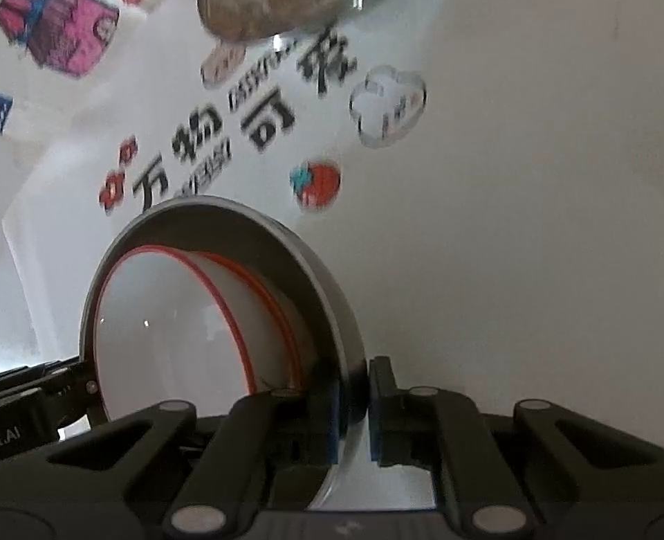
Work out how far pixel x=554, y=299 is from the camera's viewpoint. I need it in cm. 18.7 cm
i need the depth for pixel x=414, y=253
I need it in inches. 8.7 in
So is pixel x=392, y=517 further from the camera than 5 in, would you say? no
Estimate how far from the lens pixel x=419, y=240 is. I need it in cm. 22.1 cm
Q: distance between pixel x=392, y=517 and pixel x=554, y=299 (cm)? 15.3 cm
